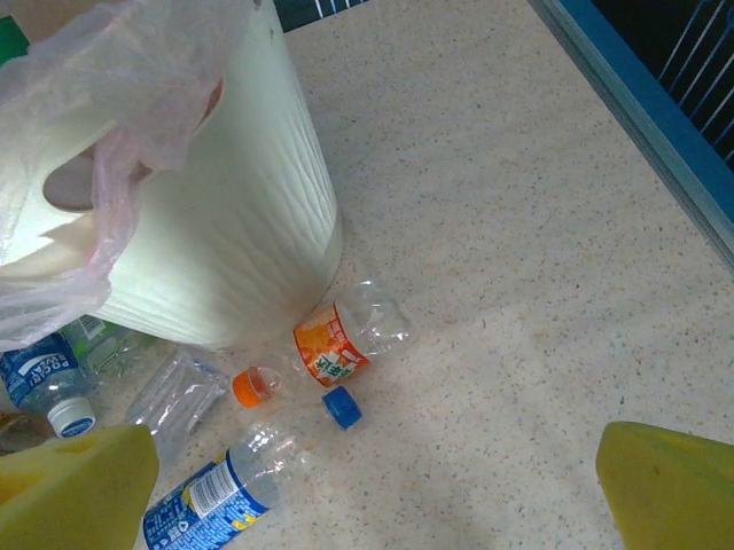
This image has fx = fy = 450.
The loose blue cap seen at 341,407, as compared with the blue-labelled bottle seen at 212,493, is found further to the right in the image.
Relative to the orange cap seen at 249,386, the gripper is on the right.
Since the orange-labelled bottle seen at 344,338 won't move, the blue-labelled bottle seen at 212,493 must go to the right in the image to meet it.
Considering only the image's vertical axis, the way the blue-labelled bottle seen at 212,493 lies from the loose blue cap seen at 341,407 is down.
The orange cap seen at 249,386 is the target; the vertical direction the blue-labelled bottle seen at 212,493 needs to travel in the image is up.
